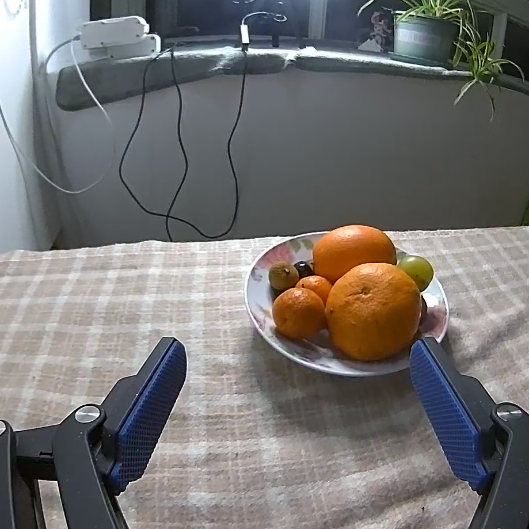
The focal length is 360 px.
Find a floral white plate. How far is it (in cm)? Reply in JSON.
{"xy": [316, 354], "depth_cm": 25.7}
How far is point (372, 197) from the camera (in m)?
0.744
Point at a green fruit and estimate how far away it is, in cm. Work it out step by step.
Location: (415, 266)
Edges: (406, 255), (430, 283)
Span in the image = √((430 - 406)² + (283 - 255)²) = 37 px
True span ≈ 3.1 cm
Depth = focal length × true span / span in the image = 360 × 3.1 / 37 = 30.2 cm
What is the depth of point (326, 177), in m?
0.695
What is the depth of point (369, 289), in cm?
24.6
